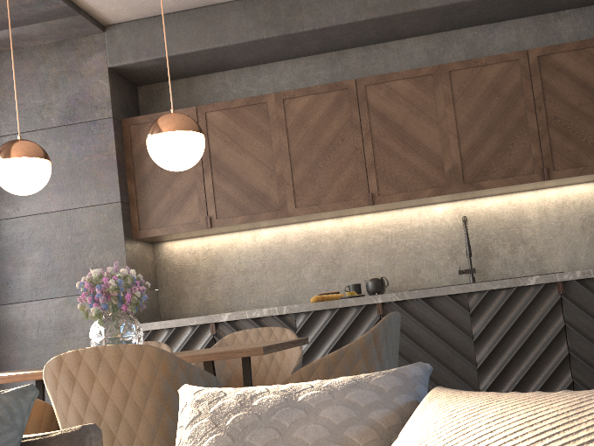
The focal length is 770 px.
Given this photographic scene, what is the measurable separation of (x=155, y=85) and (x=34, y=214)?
1.32 meters

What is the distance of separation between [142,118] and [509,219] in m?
2.66

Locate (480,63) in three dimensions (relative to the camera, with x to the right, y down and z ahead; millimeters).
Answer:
(1198, -1041, 5066)

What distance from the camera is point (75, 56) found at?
5552mm

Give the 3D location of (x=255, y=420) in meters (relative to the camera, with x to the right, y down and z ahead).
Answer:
(-0.07, 0.35, 1.37)

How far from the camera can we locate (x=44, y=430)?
8.57 feet

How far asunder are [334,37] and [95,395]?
12.0ft

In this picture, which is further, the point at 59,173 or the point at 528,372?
the point at 59,173

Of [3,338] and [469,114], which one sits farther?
[3,338]

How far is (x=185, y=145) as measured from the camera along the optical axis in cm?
312

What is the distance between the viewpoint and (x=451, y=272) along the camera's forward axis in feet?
17.4

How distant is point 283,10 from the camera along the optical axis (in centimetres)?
525

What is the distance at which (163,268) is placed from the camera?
576 centimetres

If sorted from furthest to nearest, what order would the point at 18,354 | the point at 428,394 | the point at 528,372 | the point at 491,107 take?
the point at 18,354 > the point at 491,107 > the point at 528,372 > the point at 428,394

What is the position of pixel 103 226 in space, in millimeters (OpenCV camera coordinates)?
(-1333, 24, 5376)

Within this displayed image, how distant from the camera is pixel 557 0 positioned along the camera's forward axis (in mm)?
5137

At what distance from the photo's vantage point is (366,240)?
17.9ft

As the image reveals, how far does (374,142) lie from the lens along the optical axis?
5.17m

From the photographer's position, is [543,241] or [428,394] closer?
[428,394]

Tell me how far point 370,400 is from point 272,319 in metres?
3.62

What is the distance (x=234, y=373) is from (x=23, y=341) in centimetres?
228

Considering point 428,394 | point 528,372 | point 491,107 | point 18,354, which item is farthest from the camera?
point 18,354

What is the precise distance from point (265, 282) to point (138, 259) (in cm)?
92
